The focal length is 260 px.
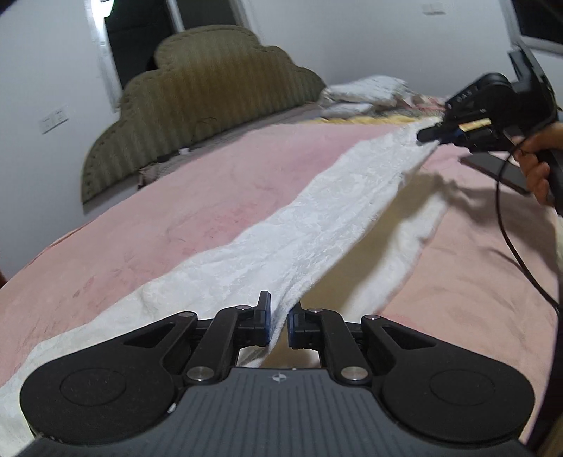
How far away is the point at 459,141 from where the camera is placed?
0.702 ft

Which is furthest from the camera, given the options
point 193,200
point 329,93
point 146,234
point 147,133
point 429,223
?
point 147,133

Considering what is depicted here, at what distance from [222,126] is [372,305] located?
162.5 centimetres

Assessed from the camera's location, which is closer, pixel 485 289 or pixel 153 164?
pixel 485 289

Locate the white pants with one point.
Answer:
(317,225)

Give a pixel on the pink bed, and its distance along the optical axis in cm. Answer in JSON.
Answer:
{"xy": [211, 183], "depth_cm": 48.6}

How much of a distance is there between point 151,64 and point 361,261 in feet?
5.49

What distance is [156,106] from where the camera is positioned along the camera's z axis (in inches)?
48.78

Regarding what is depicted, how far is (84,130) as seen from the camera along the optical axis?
1043 millimetres

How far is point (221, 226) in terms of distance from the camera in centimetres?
31.0

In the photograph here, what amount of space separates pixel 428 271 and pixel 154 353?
19.7 centimetres

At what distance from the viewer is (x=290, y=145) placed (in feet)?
1.86

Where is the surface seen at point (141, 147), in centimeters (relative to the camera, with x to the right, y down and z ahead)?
(-76.9, -51.9, 126.3)

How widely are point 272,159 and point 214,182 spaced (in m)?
0.12

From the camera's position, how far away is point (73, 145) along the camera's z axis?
1.02 m

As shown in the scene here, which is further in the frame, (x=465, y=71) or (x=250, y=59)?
(x=250, y=59)

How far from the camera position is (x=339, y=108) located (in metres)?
0.94

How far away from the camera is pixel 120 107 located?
3.682 ft

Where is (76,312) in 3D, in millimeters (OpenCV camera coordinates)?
(-251, 90, 245)
